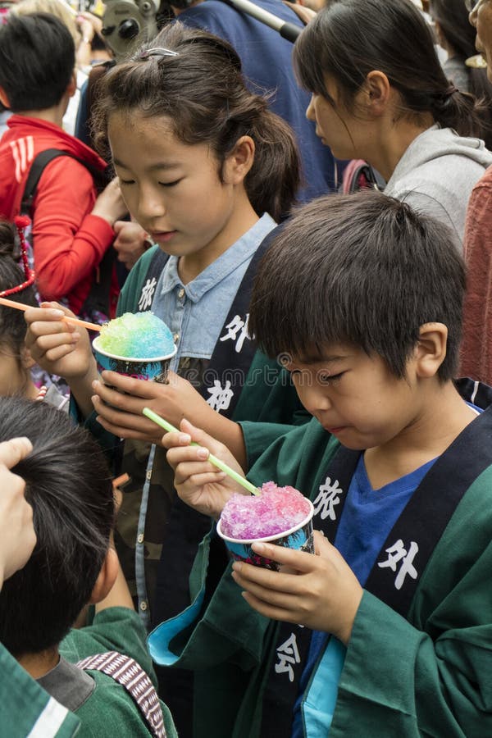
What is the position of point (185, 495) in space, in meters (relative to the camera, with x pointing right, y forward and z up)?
(-0.13, 1.98, -0.28)

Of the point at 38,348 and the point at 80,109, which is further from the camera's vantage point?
the point at 80,109

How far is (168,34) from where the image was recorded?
8.45 ft

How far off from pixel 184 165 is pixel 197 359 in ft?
1.71

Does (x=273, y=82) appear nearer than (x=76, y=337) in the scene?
No

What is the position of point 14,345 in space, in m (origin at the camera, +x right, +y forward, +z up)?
(-0.69, 2.68, 0.07)

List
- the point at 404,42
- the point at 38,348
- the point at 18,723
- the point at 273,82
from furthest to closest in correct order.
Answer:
the point at 273,82
the point at 404,42
the point at 38,348
the point at 18,723

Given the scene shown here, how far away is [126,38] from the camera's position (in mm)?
3631

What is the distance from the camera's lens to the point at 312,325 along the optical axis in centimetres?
176

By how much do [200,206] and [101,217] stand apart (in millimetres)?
1304

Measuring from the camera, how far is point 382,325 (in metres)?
1.76

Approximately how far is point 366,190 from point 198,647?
1090 millimetres

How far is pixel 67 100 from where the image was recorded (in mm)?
3939

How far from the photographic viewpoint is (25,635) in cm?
141

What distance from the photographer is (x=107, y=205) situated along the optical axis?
11.9 feet

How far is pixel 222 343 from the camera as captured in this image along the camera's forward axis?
94.9 inches

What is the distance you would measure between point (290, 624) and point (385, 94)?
1.73 m

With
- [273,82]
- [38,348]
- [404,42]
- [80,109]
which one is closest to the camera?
[38,348]

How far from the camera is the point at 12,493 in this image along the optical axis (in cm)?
116

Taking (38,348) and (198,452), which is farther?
(38,348)

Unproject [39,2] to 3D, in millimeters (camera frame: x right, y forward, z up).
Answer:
(-979, 4277, 1739)

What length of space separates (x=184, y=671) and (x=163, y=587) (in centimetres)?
23

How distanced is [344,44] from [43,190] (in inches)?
53.6
